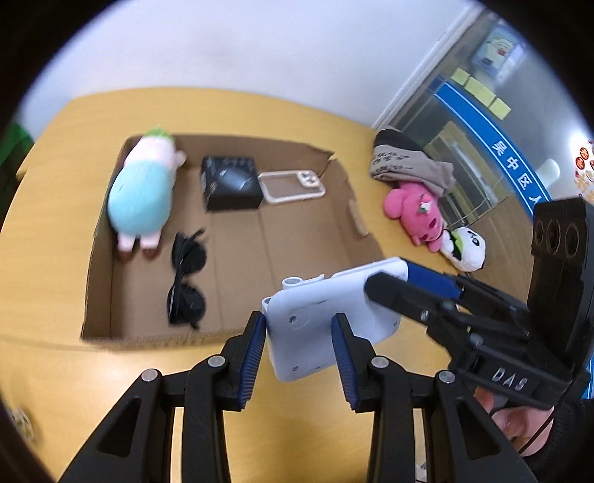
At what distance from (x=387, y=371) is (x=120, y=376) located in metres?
0.320

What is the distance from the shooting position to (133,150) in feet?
0.825

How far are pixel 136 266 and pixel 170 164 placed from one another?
16.0 centimetres

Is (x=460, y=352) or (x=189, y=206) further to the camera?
(x=189, y=206)

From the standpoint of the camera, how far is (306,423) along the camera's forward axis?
275 mm

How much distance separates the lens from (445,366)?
0.432 metres

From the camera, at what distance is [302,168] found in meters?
0.494

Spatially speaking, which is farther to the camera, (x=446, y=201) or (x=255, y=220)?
(x=446, y=201)

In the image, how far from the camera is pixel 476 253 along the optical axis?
0.560 metres

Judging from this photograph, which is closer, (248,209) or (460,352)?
(460,352)

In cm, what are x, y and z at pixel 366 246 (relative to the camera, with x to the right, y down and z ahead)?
(12.7, -1.9, 41.2)

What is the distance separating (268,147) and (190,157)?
0.159 m

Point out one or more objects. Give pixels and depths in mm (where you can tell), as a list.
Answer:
- pink plush (416,212): 530 mm
- yellow table (56,238)
- teal plush (141,201): 231 mm
- grey folded cloth (408,164): 599 mm
- small panda toy (466,249): 574 mm
- black box (230,184): 360 mm

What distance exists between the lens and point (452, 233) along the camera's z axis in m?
0.627

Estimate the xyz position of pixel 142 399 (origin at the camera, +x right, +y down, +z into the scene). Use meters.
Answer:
(-0.051, 0.047, 0.050)

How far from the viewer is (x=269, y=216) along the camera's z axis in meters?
0.417

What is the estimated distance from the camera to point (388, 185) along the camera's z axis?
68.4cm

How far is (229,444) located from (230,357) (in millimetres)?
263
